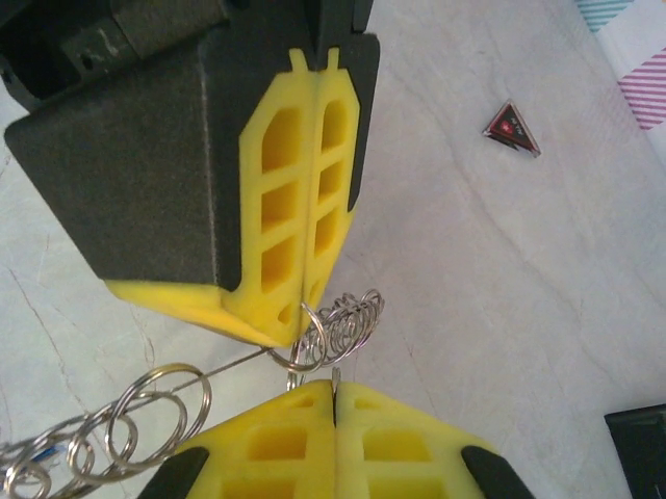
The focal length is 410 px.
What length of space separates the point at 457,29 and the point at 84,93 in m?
0.488

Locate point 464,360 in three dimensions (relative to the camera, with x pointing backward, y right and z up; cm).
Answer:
(-29.2, 9.8, -7.8)

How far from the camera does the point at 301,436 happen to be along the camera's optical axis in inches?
2.75

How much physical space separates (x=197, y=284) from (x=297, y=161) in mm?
27

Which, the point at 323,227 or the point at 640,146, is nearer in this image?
the point at 323,227

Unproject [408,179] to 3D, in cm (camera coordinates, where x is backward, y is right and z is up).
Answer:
(-33.7, 6.6, 5.9)

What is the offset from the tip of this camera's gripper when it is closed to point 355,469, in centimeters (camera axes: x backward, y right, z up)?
(3.5, 0.2, 0.4)

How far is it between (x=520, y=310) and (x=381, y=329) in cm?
13.4

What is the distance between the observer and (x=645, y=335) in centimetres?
38.2

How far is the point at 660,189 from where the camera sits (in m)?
0.498

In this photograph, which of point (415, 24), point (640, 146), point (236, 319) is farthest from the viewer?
point (640, 146)

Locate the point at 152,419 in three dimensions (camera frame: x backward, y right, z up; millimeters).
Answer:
(-205, -89, -85)

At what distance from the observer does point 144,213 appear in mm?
64

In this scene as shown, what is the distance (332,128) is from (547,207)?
14.91 inches

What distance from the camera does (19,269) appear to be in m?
0.206

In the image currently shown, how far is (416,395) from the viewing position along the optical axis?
0.874 ft

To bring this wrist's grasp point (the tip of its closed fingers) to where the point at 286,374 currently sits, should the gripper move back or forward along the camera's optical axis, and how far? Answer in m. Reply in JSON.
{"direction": "forward", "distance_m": 0.146}

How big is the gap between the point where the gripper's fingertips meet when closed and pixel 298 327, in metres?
0.019

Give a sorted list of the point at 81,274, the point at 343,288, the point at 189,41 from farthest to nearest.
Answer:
the point at 343,288
the point at 81,274
the point at 189,41

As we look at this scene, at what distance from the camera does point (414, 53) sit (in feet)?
1.335

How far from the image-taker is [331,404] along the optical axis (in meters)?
0.078

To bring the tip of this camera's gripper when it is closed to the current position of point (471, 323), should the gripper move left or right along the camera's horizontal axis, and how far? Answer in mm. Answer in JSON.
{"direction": "right", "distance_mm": 106}

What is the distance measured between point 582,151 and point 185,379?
0.476 m

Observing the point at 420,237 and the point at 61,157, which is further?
the point at 420,237

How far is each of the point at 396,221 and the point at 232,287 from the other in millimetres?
259

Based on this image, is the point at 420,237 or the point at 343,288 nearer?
the point at 343,288

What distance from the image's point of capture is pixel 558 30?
557mm
